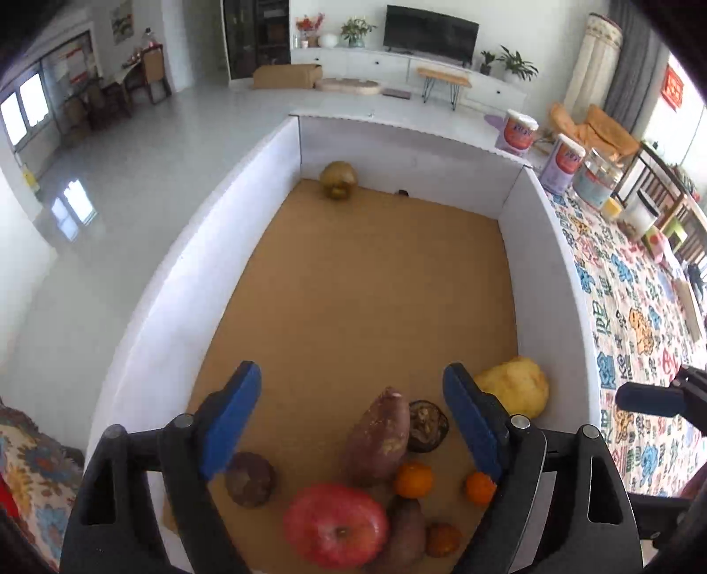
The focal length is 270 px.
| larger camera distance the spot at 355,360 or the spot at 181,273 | the spot at 355,360 |
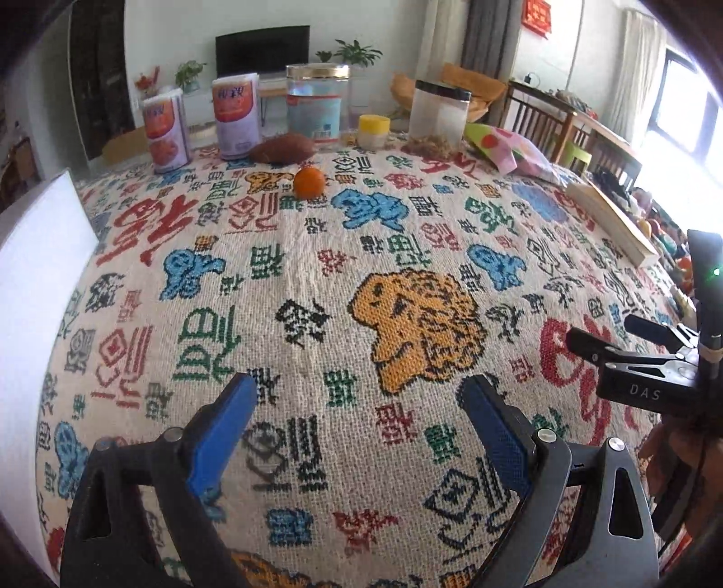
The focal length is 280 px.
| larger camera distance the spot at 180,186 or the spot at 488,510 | the spot at 180,186 |
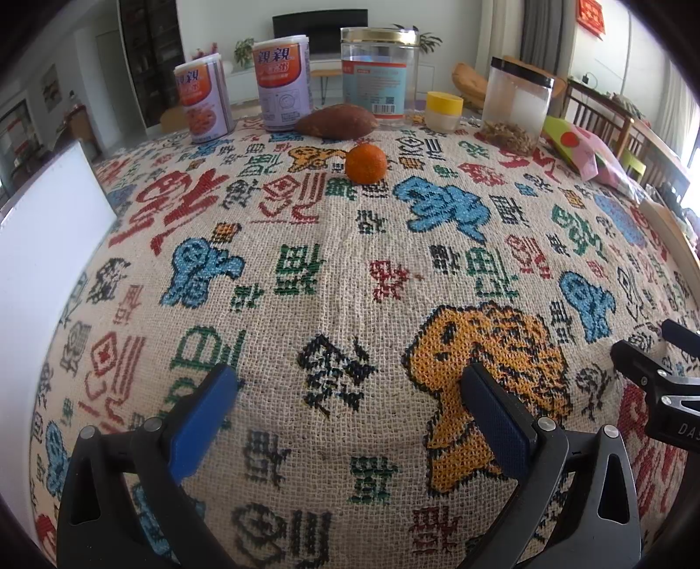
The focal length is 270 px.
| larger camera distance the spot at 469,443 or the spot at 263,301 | the spot at 263,301 |
